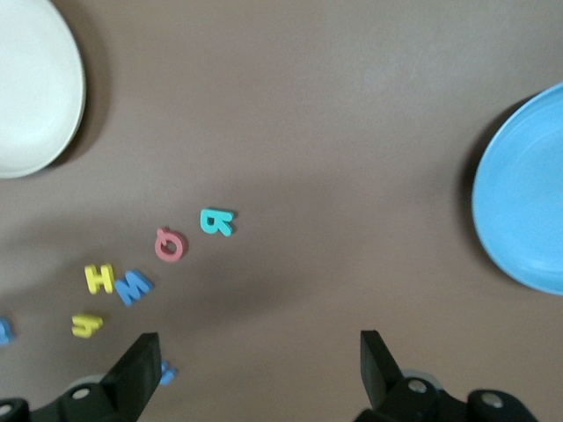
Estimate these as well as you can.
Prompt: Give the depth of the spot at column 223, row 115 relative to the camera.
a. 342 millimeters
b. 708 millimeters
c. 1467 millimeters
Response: a.

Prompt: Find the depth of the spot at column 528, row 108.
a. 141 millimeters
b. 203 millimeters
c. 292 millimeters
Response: c.

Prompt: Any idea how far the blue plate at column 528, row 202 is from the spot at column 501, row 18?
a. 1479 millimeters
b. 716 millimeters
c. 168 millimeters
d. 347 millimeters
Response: c.

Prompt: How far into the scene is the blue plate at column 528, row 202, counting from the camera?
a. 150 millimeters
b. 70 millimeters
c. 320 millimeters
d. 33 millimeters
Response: c.

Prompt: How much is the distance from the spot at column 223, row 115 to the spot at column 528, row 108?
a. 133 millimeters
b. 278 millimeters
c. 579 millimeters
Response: b.

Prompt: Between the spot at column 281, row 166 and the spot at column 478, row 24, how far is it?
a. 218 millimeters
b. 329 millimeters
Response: a.

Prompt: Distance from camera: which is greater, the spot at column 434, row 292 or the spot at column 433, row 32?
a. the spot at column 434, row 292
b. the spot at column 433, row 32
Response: a.

